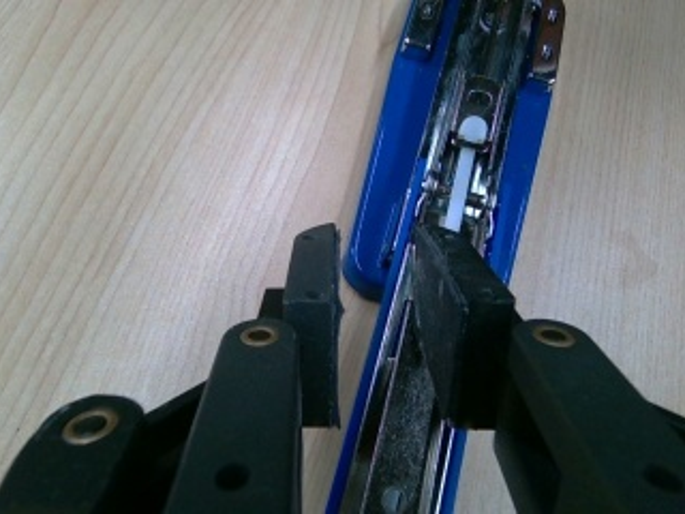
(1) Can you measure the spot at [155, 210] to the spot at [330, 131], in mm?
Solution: About 65 millimeters apart.
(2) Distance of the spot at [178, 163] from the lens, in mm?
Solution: Maybe 155 millimeters.
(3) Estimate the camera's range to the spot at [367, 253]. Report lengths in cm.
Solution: It's roughly 13.6 centimeters from the lens.
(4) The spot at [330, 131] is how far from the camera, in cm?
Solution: It's roughly 16.3 centimeters from the lens.
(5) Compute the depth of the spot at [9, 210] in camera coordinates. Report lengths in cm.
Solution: The spot at [9, 210] sits about 14.5 centimeters away.
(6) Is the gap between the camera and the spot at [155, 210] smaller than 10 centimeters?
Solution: No
